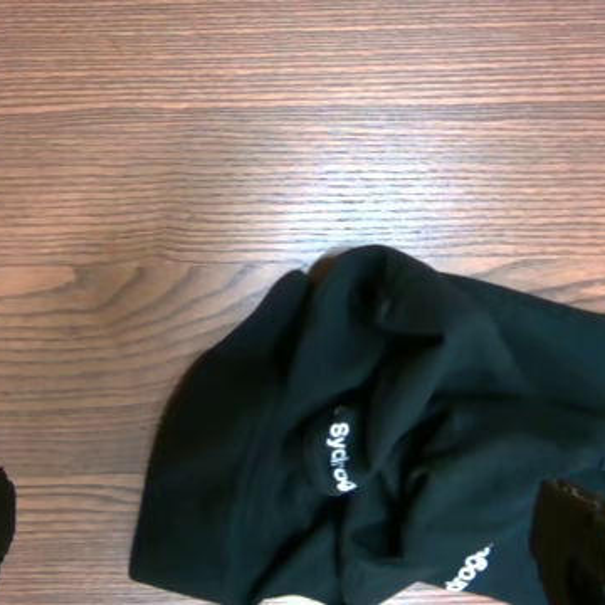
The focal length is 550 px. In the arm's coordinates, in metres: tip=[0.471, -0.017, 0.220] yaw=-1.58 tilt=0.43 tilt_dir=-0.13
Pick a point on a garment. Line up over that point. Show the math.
Garment: at (410, 389)
Going straight down, the gripper lands at: (252, 351)
Offset right in the picture ~ 0.079 m
Offset up in the picture ~ -0.014 m
Picture right, in the arm's axes = (cos(yaw), sin(yaw)) = (cos(-1.58), sin(-1.58)) = (-0.009, -1.000)
Picture up, in the arm's axes = (-sin(yaw), cos(yaw)) = (1.000, -0.009)
Move = offset right * picture right + offset up * picture up = 0.079 * (-0.009, -1.000) + (-0.014) * (1.000, -0.009) = (-0.015, -0.079) m
Target = tip + move = (0.471, -0.017) + (-0.015, -0.079) = (0.456, -0.096) m
Length of the move = sqrt((-0.015)**2 + (-0.079)**2) = 0.080 m
Lined up already (within 0.02 m)? 0.080 >= 0.02, so no
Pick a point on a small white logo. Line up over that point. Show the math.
Small white logo: at (478, 562)
Going straight down, the gripper lands at: (252, 351)
Offset right in the picture ~ 0.131 m
Offset up in the picture ~ -0.122 m
Picture right, in the arm's axes = (cos(yaw), sin(yaw)) = (cos(-1.58), sin(-1.58)) = (-0.009, -1.000)
Picture up, in the arm's axes = (-sin(yaw), cos(yaw)) = (1.000, -0.009)
Move = offset right * picture right + offset up * picture up = 0.131 * (-0.009, -1.000) + (-0.122) * (1.000, -0.009) = (-0.123, -0.130) m
Target = tip + move = (0.471, -0.017) + (-0.123, -0.130) = (0.348, -0.147) m
Length of the move = sqrt((-0.123)**2 + (-0.130)**2) = 0.179 m
Lined up already (within 0.02 m)? 0.179 >= 0.02, so no
